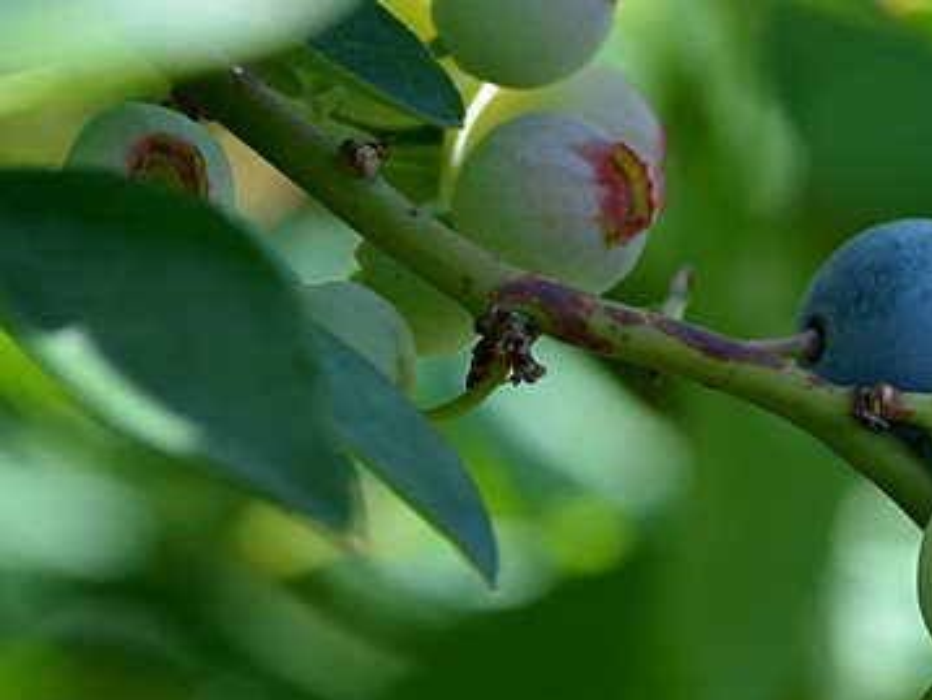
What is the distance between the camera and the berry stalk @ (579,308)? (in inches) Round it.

8in.

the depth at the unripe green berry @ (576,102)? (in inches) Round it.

9in.

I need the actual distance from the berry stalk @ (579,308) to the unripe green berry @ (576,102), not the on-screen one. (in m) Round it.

0.03m.

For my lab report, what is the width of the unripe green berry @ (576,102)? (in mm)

12mm.

